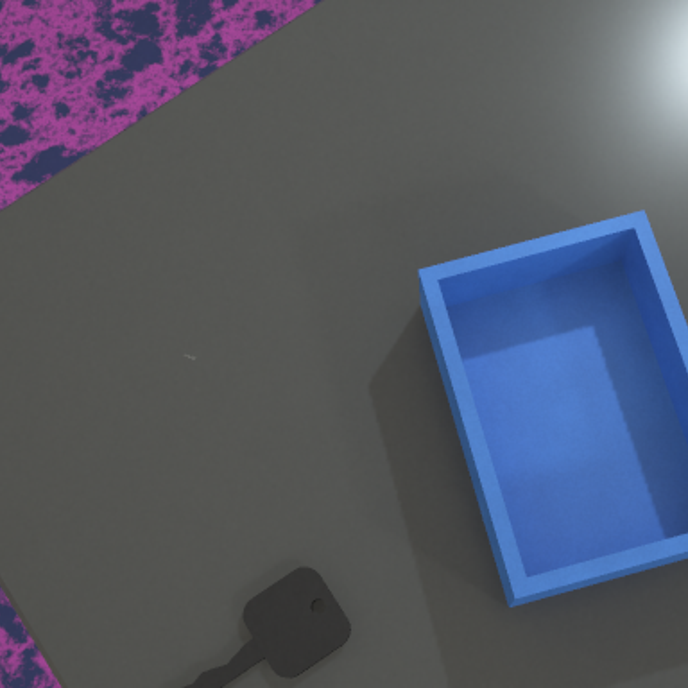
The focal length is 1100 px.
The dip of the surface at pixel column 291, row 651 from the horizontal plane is 0 degrees.
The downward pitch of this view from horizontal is 71 degrees.
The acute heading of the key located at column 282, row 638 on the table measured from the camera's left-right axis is 33 degrees.
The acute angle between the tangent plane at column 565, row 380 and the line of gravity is 90 degrees.
